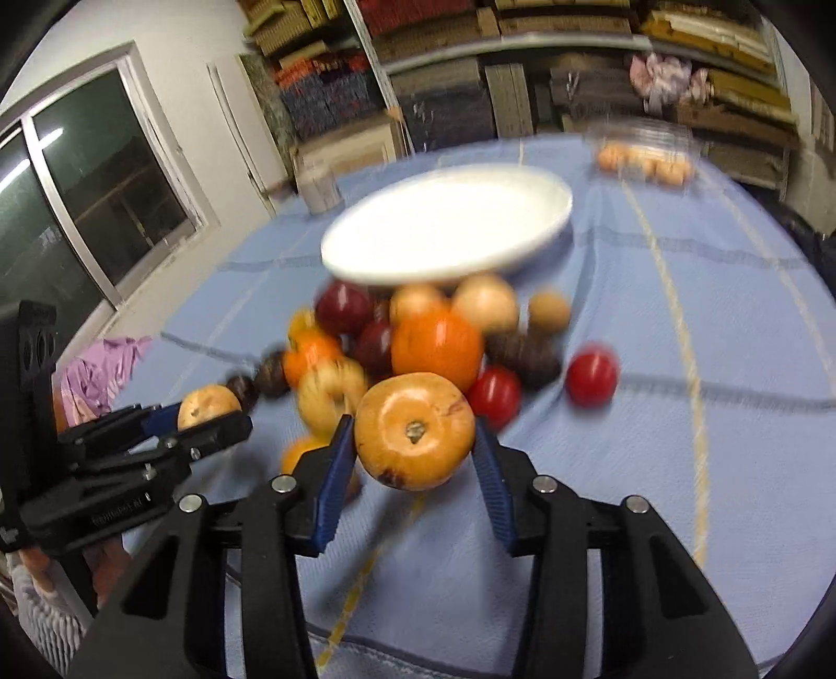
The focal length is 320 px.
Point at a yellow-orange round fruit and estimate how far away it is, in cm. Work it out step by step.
Position in the image: (413, 423)
Endpoints: (354, 431), (474, 431)
Apparent size = 474 - 354 = 120 px
Real size ~ 4.2 cm
Depth = focal length * real size / apparent size = 320 * 4.2 / 120 = 11.2 cm
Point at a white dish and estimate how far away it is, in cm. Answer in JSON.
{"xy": [442, 225], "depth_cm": 33.6}
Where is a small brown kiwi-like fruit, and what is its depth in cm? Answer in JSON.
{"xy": [242, 385], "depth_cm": 22.5}
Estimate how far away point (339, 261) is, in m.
0.290
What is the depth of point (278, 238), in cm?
50.2
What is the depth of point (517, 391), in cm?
15.3
